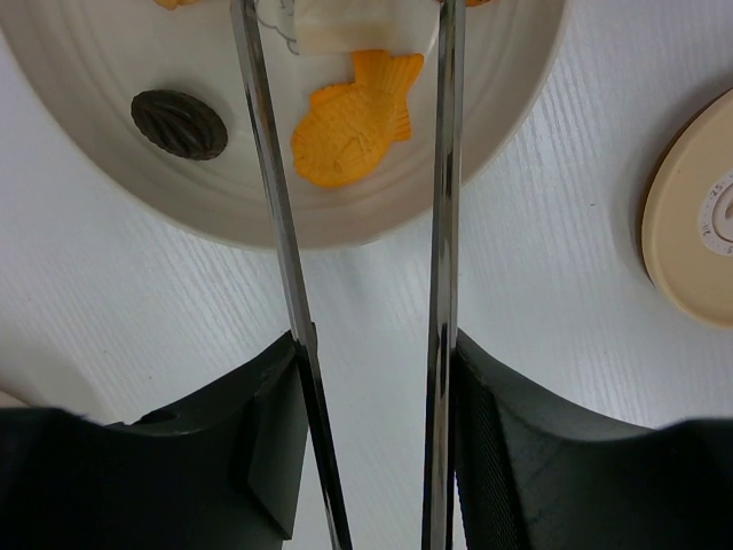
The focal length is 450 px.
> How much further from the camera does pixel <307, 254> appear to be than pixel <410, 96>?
around 1.2 inches
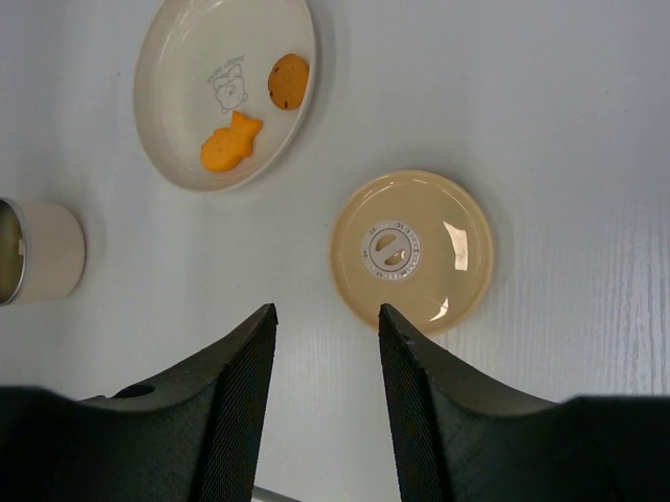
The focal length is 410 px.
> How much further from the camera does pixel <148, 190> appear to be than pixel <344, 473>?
around 3.9 inches
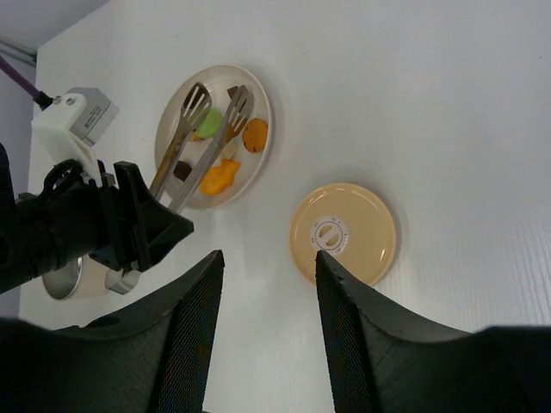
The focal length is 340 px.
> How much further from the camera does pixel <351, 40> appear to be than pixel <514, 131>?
around 3.5 inches
